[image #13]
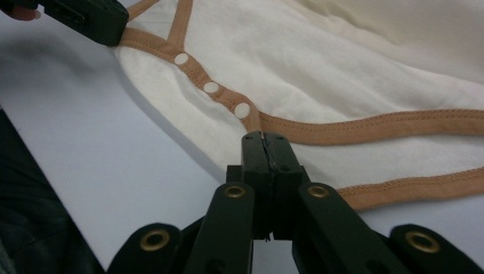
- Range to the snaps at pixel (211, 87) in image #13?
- 15.2 cm
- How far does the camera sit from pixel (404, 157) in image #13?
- 11.1 cm
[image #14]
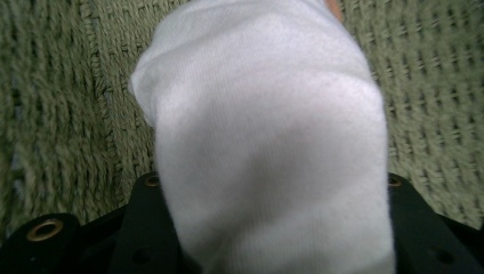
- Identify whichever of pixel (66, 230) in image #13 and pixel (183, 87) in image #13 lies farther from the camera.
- pixel (66, 230) in image #13
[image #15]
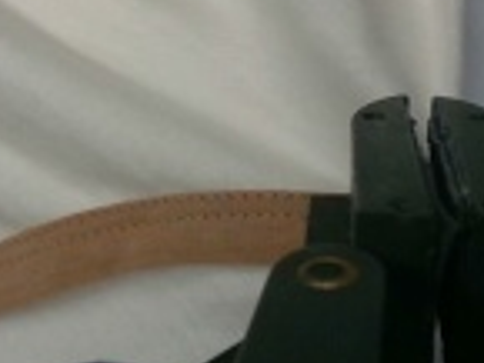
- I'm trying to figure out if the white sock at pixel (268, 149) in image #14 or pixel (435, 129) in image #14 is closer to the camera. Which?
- the white sock at pixel (268, 149) in image #14
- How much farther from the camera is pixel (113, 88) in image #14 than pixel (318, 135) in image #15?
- 2.6 cm
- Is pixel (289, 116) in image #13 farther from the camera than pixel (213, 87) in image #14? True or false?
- true
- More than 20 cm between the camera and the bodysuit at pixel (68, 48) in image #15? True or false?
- false
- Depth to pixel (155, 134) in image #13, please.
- 14.8 cm
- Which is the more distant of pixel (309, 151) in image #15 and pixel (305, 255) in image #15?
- pixel (309, 151) in image #15
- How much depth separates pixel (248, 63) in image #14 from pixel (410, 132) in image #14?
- 9.6 cm
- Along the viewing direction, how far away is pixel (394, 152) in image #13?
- 11.4 cm
